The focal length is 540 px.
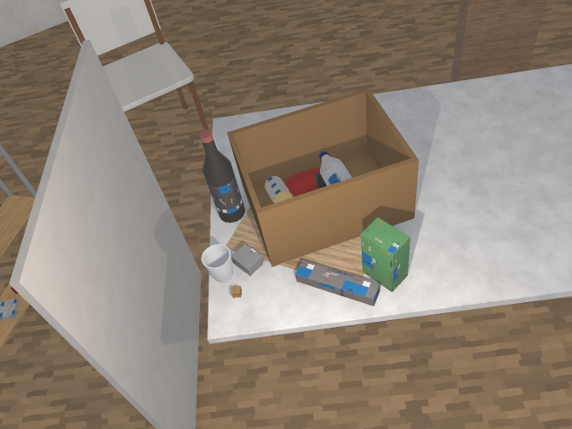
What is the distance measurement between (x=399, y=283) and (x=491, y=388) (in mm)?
992

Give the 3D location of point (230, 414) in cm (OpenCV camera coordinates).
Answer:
(-21.6, 77.3, 207.8)

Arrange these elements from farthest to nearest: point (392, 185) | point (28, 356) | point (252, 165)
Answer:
point (28, 356) > point (252, 165) > point (392, 185)

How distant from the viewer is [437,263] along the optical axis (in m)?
1.325

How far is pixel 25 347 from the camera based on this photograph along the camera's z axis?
2.393m

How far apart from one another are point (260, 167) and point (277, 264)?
11.75 inches

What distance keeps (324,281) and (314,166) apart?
0.419 m

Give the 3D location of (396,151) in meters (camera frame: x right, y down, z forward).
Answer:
(0.278, -0.160, 1.348)

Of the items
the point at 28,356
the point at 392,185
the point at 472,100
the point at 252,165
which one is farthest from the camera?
the point at 28,356

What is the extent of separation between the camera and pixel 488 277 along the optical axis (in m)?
1.281

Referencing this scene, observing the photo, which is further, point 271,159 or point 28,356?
point 28,356

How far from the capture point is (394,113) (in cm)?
169.0

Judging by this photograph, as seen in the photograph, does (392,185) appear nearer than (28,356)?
Yes

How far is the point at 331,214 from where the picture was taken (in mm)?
1303

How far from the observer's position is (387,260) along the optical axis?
1.199 m

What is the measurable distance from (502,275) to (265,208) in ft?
1.938

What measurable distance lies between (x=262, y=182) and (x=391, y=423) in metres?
1.060

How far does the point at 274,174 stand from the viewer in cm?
155.7

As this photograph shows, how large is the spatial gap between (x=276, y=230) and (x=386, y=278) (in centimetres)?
28.6

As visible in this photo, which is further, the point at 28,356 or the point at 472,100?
the point at 28,356

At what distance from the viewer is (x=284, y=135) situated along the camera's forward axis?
1459mm

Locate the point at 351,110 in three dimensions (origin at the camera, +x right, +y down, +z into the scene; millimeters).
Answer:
(178, -286, 1464)

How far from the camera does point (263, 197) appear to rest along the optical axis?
1.539m
